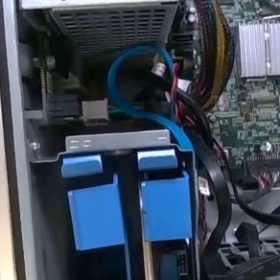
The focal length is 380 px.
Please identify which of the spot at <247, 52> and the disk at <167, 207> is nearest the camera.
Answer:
disk at <167, 207>
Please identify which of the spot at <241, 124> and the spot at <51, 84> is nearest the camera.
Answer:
spot at <51, 84>
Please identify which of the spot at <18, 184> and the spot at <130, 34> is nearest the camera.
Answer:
spot at <18, 184>
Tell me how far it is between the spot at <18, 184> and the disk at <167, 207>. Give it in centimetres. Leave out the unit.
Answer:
6.1
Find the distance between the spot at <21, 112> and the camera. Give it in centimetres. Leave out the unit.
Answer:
14.6
